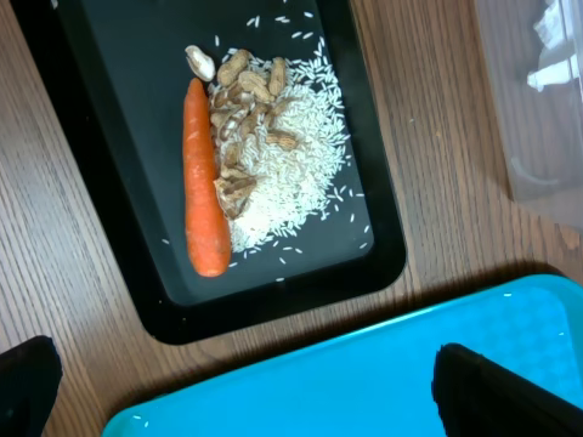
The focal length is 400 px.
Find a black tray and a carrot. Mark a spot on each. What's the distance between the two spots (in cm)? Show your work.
Black tray: pixel (107, 44), depth ≈ 26.7 cm
Carrot: pixel (207, 230), depth ≈ 26.8 cm
Difference across the image ≈ 14.3 cm
Depth difference = 26.8 − 26.7 = 0.1 cm
Straight-line distance = √(difference across the image² + depth difference²) = √(14.3² + 0.1²) = 14.3 cm
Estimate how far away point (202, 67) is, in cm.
26.2
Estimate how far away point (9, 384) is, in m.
0.076
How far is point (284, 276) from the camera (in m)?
0.306
